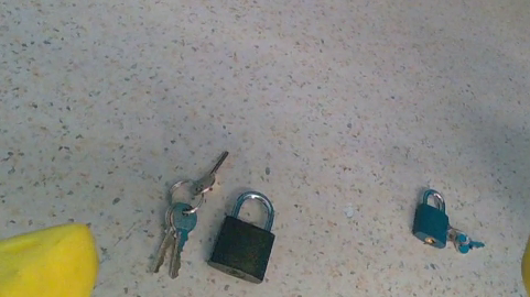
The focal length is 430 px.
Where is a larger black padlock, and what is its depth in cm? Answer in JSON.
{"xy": [244, 238], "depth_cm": 24.4}
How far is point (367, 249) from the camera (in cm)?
28.8
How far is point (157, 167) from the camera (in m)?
0.256
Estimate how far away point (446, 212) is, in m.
0.336
